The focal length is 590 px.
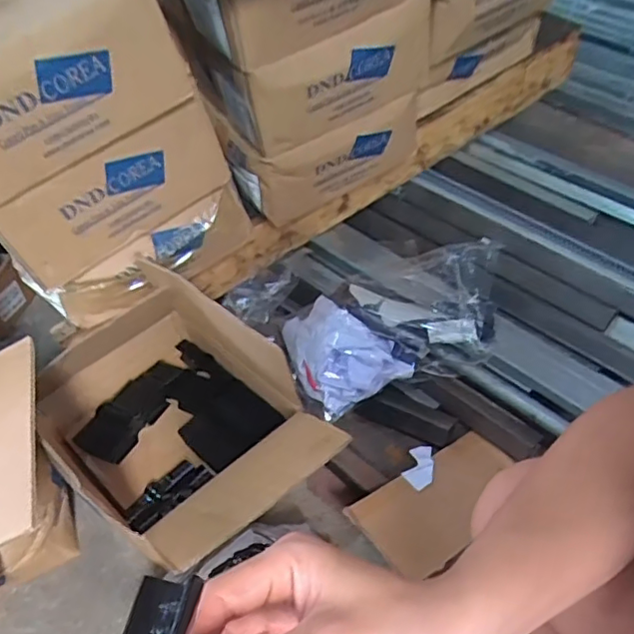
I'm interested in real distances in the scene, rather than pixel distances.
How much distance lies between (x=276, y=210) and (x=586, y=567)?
32.51 inches

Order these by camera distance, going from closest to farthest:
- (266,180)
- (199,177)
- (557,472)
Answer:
(557,472) < (199,177) < (266,180)

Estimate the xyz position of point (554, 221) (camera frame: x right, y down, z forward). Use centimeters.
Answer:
(44.3, -16.6, 113.1)

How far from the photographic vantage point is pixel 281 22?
2.747 feet

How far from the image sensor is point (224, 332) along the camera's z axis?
0.830 m

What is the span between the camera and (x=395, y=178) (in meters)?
1.172

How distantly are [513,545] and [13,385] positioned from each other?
2.029 ft

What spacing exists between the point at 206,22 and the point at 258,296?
36.7 centimetres

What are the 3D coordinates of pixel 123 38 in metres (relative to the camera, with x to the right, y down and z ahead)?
(-0.203, -0.283, 0.707)

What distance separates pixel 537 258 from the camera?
1080 mm

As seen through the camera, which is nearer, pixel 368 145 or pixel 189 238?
pixel 189 238

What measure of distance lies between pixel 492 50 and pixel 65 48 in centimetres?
78.8

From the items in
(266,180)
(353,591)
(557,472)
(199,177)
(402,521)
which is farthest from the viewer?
(266,180)

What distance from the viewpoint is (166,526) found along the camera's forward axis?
671 mm

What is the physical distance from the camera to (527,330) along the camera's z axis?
3.158 ft

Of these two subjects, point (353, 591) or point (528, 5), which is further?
point (528, 5)

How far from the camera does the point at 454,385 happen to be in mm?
910

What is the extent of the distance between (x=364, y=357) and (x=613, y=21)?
139.2 centimetres

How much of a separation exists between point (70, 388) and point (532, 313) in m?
0.759

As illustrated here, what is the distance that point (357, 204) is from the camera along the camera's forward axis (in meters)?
1.169

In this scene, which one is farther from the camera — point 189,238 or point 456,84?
point 456,84

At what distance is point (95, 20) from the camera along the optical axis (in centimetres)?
68.8

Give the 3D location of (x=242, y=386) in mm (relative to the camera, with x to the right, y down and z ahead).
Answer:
(-117, 116, 929)
